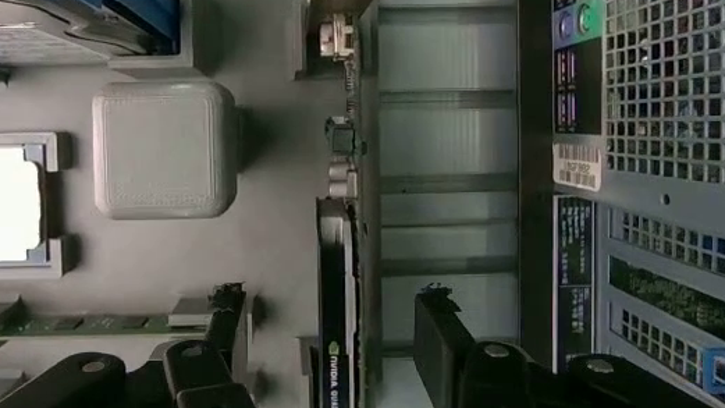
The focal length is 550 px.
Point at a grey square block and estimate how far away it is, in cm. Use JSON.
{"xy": [164, 148], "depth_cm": 11.2}
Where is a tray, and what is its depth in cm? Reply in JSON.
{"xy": [269, 82], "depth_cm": 25.3}
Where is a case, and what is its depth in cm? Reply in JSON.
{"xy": [665, 82], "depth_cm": 16.9}
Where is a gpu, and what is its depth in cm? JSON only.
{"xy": [340, 265], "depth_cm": 17.9}
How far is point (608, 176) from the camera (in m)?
0.20
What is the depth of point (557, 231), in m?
0.24
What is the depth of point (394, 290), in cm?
26.2
